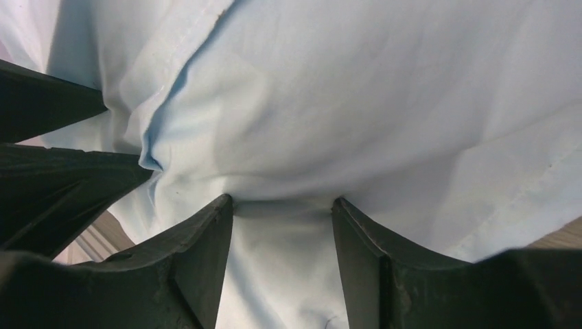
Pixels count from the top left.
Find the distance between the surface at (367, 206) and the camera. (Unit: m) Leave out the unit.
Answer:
0.151
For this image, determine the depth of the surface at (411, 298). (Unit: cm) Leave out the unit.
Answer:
5.7
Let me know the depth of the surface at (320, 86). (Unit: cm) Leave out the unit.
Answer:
12.3
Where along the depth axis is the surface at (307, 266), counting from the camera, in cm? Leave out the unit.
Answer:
16.1
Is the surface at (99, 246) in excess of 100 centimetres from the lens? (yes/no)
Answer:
no
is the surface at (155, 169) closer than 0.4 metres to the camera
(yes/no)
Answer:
yes
